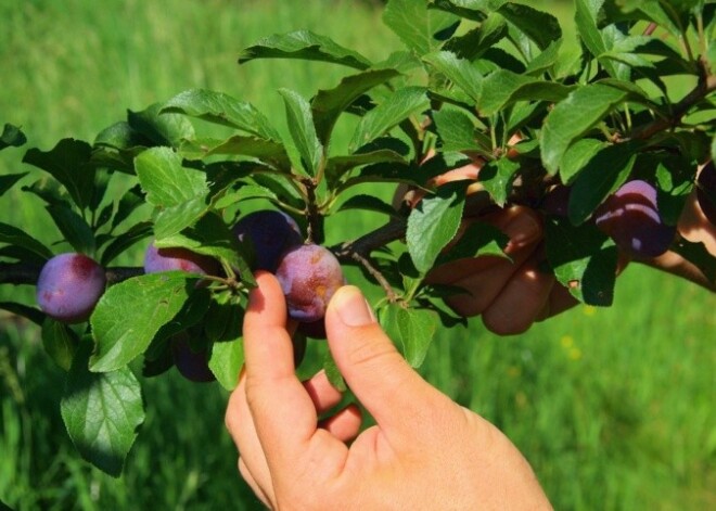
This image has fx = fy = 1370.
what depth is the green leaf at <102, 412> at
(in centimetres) Approximately 65.3 cm
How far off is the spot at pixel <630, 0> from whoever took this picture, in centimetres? Approximately 53.5 cm
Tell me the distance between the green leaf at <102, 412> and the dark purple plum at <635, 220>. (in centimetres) Approximately 26.8 cm
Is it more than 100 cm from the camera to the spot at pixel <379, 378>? No
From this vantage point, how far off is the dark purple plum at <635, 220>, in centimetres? Approximately 64.9 cm
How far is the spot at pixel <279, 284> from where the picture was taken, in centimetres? Approximately 64.9 cm
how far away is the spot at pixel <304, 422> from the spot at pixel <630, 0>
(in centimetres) Approximately 26.8 cm
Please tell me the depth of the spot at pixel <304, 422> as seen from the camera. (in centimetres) Approximately 68.0 cm
